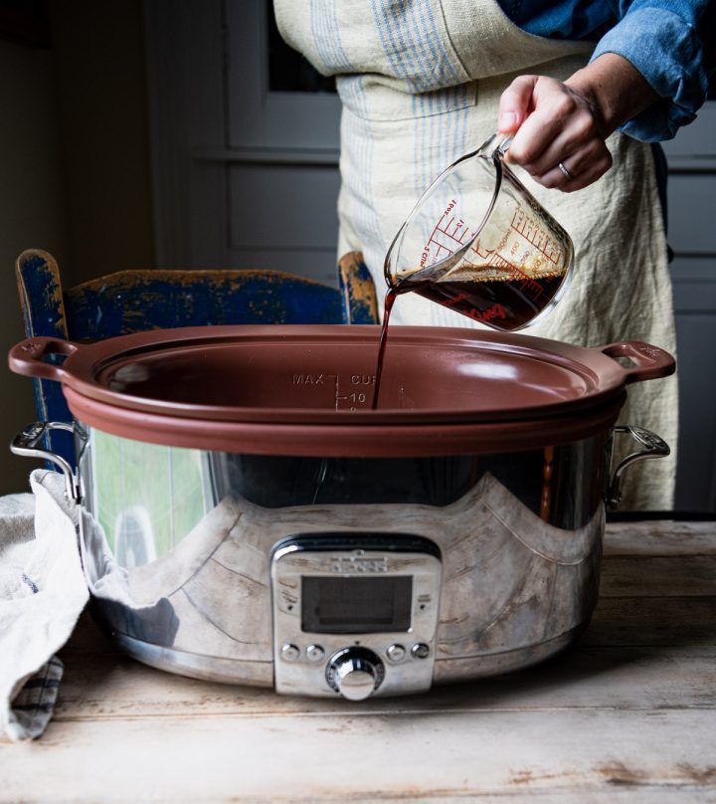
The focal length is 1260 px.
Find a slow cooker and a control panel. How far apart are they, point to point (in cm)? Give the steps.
Slow cooker: at (343, 500), depth: about 73.7 cm
Control panel: at (355, 614), depth: about 76.1 cm
Offset across the image: about 7.1 cm
Depth offset = 76.1 - 73.7 = 2.4 cm
Distance = sqrt(offset across the image^2 + depth offset^2) = sqrt(7.1^2 + 2.4^2) = 7.5 cm
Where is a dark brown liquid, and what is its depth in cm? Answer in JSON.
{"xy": [474, 302], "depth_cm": 91.5}
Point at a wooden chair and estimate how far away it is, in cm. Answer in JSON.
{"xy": [177, 306], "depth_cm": 128.7}
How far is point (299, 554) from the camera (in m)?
0.74
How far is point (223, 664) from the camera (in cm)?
77.9
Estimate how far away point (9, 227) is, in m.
1.53
